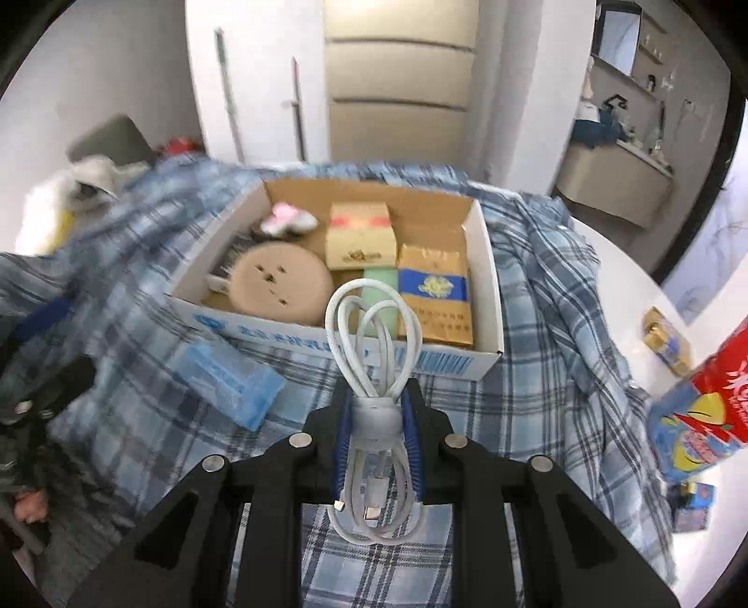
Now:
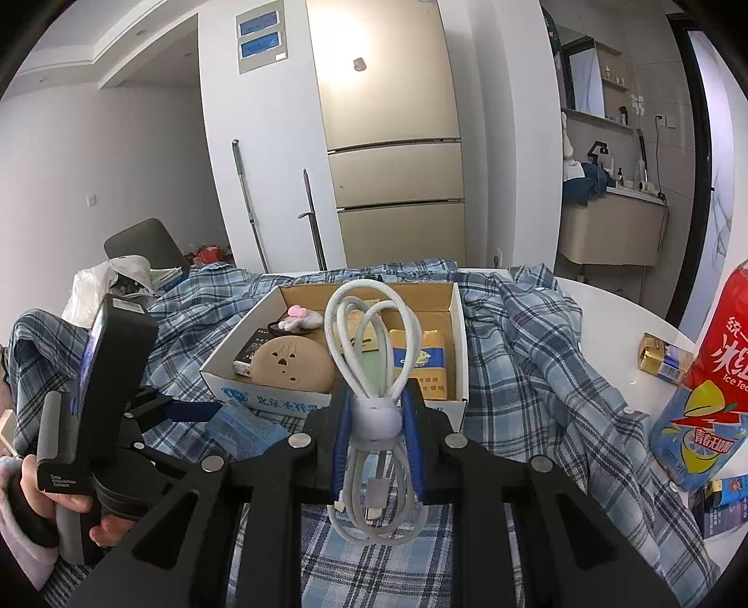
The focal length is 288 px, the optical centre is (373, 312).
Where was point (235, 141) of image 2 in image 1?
[219, 31]
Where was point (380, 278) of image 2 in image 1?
[382, 178]
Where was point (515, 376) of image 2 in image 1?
[536, 321]
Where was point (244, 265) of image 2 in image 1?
[217, 154]
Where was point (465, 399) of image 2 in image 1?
[501, 351]
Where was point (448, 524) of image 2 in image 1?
hidden
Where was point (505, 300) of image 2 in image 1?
[531, 232]
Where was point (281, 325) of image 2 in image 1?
[265, 228]
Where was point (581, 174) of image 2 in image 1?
[595, 118]
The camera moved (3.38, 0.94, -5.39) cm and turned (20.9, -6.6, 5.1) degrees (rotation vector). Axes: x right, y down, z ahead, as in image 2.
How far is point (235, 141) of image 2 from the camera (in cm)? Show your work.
In image 1: (219, 31)
Lens distortion: too large to triangulate
Depth by eye ≈ 140.5 cm
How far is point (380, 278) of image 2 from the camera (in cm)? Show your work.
In image 1: (382, 178)
Lens distortion: too large to triangulate
Depth by eye ≈ 43.4 cm
